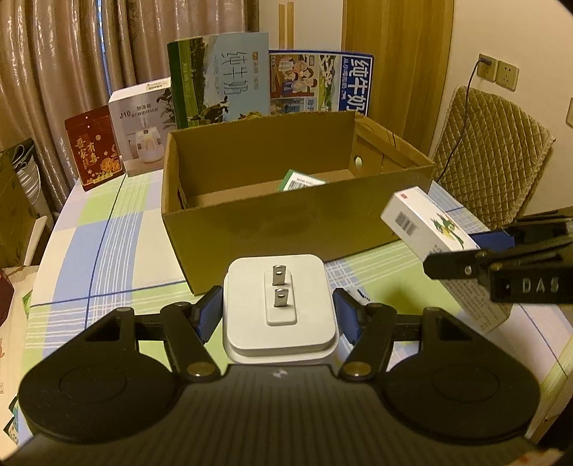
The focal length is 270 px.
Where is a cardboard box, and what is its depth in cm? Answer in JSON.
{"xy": [225, 211], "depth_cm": 24.3}
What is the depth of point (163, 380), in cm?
5.2
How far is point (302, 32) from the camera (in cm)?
77.3
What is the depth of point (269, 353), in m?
0.118
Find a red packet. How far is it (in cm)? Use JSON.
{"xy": [90, 133], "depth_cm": 43.1}
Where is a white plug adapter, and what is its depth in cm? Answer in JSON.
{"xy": [279, 316], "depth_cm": 12.4}
